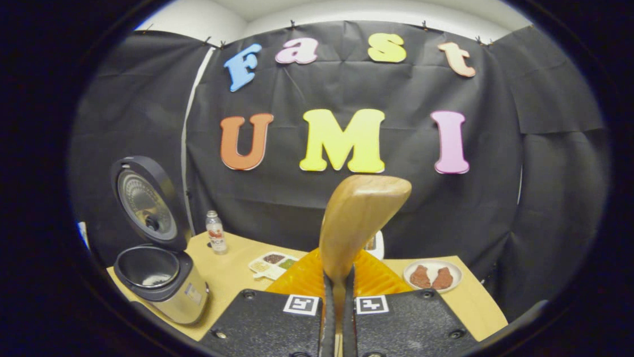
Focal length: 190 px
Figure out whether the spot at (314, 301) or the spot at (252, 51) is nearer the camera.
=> The spot at (314, 301)
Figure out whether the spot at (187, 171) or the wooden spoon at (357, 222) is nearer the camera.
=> The wooden spoon at (357, 222)
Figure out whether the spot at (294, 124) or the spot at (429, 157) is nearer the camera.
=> The spot at (429, 157)
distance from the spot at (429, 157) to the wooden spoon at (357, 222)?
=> 72.9 cm
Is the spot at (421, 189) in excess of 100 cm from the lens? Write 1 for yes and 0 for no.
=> 0
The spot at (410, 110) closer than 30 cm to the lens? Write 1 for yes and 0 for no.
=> 0
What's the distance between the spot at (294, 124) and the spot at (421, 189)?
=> 63.6 cm
